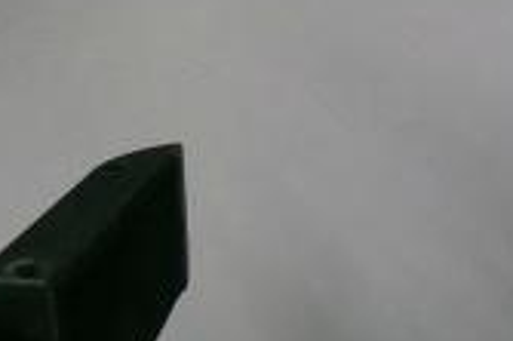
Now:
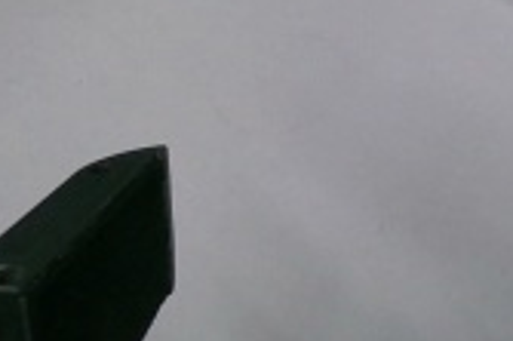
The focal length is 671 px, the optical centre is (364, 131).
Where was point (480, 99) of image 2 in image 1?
out of view
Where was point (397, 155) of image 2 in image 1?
out of view
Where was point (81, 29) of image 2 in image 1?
[183, 13]
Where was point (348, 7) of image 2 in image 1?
out of view
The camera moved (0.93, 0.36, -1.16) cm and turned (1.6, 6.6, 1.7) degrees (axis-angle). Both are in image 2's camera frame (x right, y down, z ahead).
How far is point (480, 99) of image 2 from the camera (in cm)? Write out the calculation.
In image 1: out of view, so can't triangulate
Estimated depth ≈ 17.1 cm
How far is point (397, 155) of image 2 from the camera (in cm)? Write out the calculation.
In image 1: out of view, so can't triangulate
Estimated depth ≈ 16.3 cm
